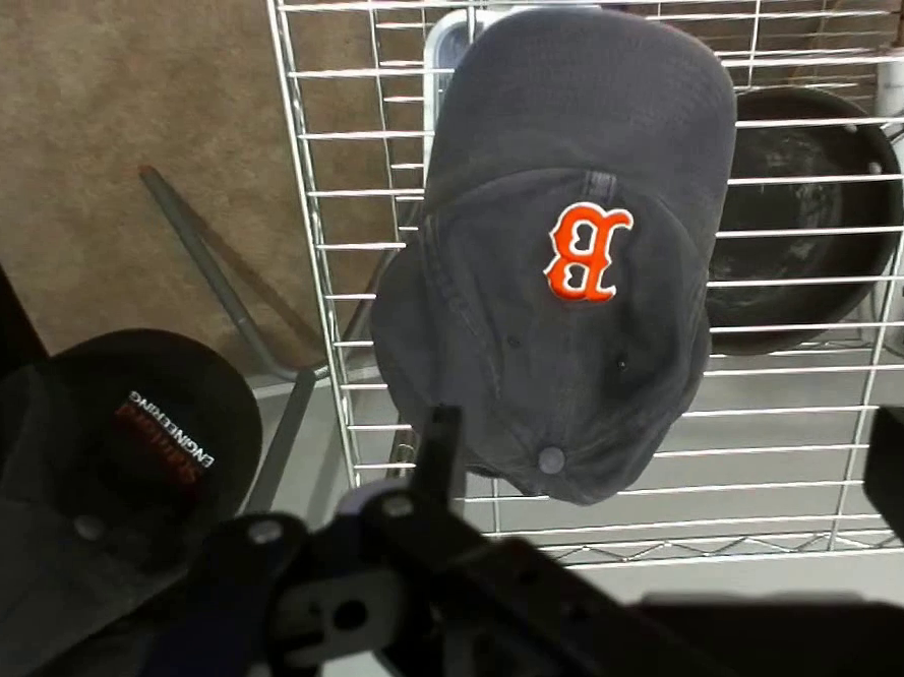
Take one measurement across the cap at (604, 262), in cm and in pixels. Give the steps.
Real size ~ 15.2 cm
Edges: (424, 199), (704, 297)
Size in pixels = sqrt((704 - 424)**2 + (297 - 199)**2) = 297 px
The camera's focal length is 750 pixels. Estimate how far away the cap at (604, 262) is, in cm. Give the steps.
Depth = focal length * real size / size in pixels = 750 * 15.2 / 297 = 38.4 cm
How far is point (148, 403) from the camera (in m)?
0.476
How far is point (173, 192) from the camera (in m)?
1.335
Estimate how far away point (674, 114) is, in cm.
35.7
